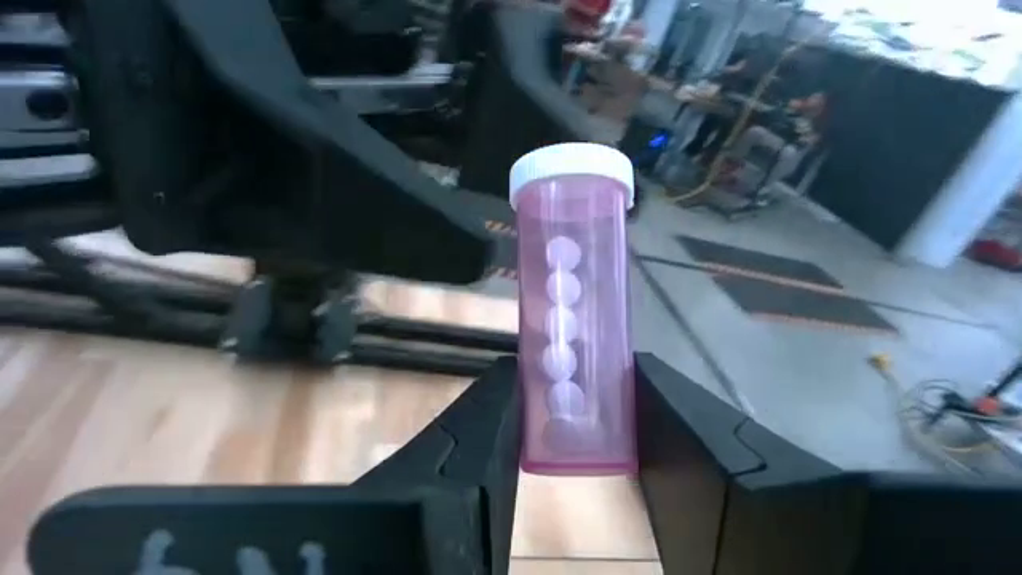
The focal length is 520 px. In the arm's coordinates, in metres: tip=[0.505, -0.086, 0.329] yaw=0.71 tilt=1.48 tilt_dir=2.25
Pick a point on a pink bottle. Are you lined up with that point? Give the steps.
Pink bottle: at (570, 320)
Spot straight below the gripper: (567, 378)
Offset right in the picture ≈ -0.005 m
Offset up in the picture ≈ -0.004 m
Picture right, in the arm's axes = (cos(yaw), sin(yaw)) = (cos(0.71), sin(0.71)) = (0.758, 0.652)
Picture up, in the arm's axes = (-sin(yaw), cos(yaw)) = (-0.652, 0.758)
Move = offset right × picture right + offset up × picture up = -0.005 × (0.758, 0.652) + (-0.004) × (-0.652, 0.758) = (-0.001, -0.006) m
Goal = tip + move = (0.505, -0.086) + (-0.001, -0.006) = (0.504, -0.092) m
Length of the move = √((-0.001)² + (-0.006)²) = 0.006 m
Lined up (within 0.02 m)? 0.006 < 0.02, so yes
